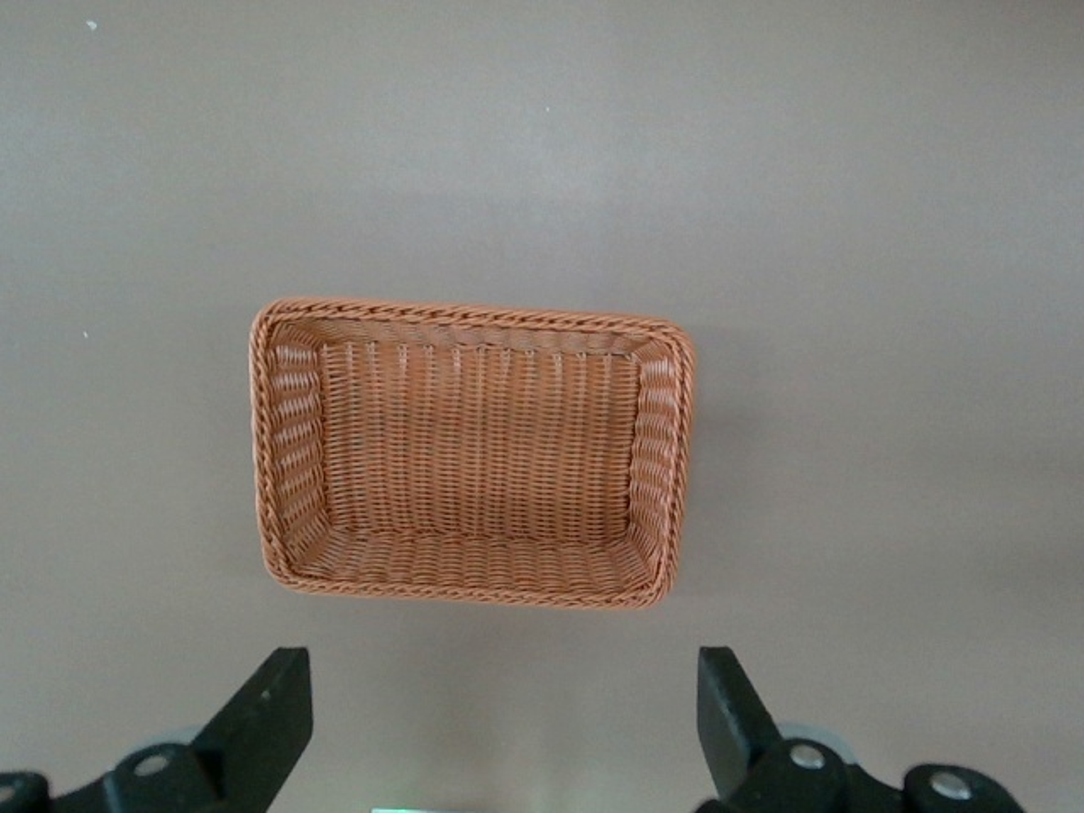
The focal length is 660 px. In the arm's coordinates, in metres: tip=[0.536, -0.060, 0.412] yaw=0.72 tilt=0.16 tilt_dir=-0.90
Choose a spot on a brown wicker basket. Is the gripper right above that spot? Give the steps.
Brown wicker basket: pixel (273, 442)
Going straight down, the gripper lands at: (538, 369)
Gap right in the image ≈ -0.214 m
Gap up in the image ≈ -0.048 m
Image right, in the arm's axes = (cos(yaw), sin(yaw)) = (cos(0.72), sin(0.72)) = (0.752, 0.659)
Image up, in the arm's axes = (-sin(yaw), cos(yaw)) = (-0.659, 0.752)
Move = gap right · image right + gap up · image up = -0.214 · (0.752, 0.659) + (-0.048) · (-0.659, 0.752) = (-0.129, -0.177) m
Target = tip + move = (0.536, -0.060) + (-0.129, -0.177) = (0.407, -0.237) m
Distance to move = √((-0.129)² + (-0.177)²) = 0.219 m
Lined up (within 0.02 m)? 0.219 ≥ 0.02, so no
